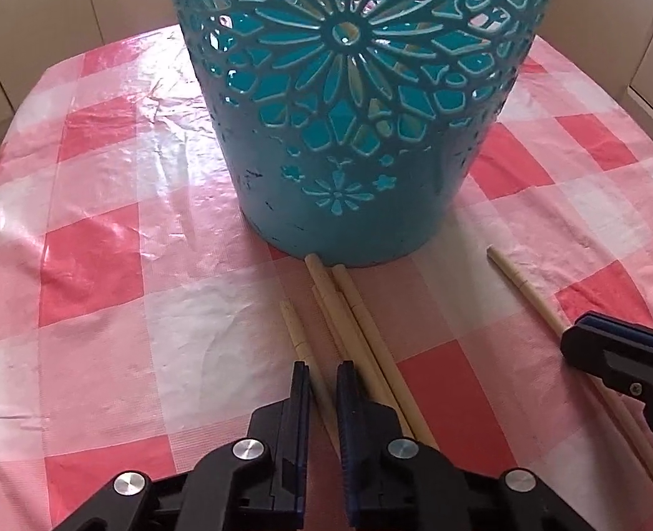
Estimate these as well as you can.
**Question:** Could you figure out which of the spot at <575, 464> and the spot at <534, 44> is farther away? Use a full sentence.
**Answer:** From the camera's viewpoint, the farther of the spot at <575, 464> and the spot at <534, 44> is the spot at <534, 44>.

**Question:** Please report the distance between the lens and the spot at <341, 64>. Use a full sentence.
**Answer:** The spot at <341, 64> has a depth from the camera of 7.7 centimetres.

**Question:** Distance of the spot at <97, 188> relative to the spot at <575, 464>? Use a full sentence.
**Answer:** The distance of the spot at <575, 464> from the spot at <97, 188> is about 25.5 centimetres.

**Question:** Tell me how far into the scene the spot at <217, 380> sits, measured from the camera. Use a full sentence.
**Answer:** The spot at <217, 380> has a depth from the camera of 12.8 centimetres.

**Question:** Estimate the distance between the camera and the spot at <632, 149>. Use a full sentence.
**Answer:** By my estimate, the spot at <632, 149> is 21.8 centimetres from the camera.

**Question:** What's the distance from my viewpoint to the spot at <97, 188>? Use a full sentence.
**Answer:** The spot at <97, 188> appears at a camera distance of 17.7 centimetres.

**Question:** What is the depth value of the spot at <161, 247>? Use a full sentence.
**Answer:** The spot at <161, 247> lies at roughly 15.8 centimetres from the camera.

